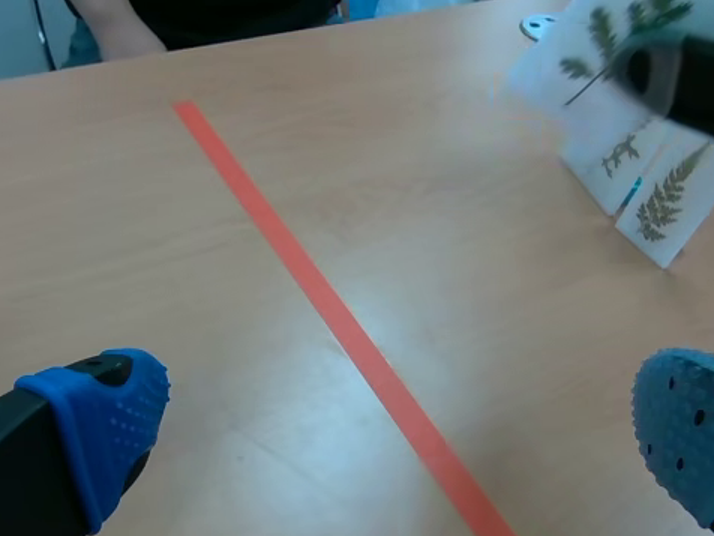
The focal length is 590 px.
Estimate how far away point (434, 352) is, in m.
0.384
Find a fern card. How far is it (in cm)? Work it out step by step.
Location: (690, 174)
Edge pixels: (649, 168), (706, 215)
Size in the image = √((706 - 649)² + (215 - 168)²) = 74 px
True size ≈ 5.6 cm
Depth = focal length × true size / size in the image = 590 × 5.6 / 74 = 44.6 cm
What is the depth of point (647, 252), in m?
0.463
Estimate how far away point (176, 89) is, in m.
0.529
